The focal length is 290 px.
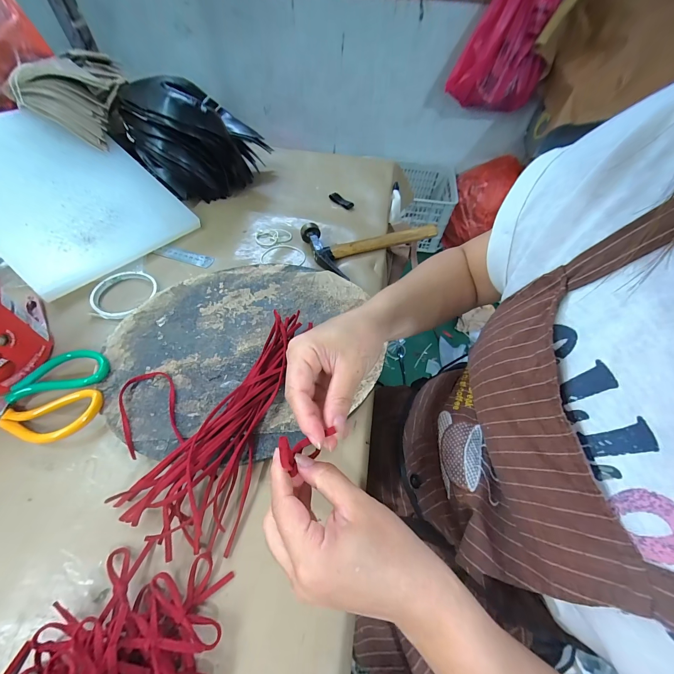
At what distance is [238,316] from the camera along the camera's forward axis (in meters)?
0.404

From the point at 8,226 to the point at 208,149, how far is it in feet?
0.990

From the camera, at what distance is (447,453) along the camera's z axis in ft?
0.935

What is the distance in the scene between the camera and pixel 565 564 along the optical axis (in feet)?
0.594

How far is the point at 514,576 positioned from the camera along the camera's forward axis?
219 mm

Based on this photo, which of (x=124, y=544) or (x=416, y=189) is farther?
(x=416, y=189)

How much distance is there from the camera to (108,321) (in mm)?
402

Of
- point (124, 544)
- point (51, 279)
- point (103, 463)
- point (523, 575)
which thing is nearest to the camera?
point (523, 575)

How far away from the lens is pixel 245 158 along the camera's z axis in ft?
1.936

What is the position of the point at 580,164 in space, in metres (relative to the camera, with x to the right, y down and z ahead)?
(0.180, -0.127, 0.216)

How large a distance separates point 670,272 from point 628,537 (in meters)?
0.145

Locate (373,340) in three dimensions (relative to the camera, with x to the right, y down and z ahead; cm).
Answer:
(3.1, 0.3, 24.2)

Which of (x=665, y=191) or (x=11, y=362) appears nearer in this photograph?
(x=665, y=191)

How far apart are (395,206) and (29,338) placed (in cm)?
60.7

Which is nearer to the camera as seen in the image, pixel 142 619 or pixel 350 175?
pixel 142 619

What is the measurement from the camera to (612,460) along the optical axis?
17.6 centimetres

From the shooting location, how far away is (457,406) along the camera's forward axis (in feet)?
1.025

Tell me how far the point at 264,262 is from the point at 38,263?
0.302 meters

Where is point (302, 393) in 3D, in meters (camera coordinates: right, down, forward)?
(-0.025, 0.041, 0.210)

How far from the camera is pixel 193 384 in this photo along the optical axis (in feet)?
1.134

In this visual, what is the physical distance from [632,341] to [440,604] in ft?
0.632

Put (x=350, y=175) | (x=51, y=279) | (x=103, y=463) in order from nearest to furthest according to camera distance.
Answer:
1. (x=103, y=463)
2. (x=51, y=279)
3. (x=350, y=175)

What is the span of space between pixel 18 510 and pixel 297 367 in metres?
0.316
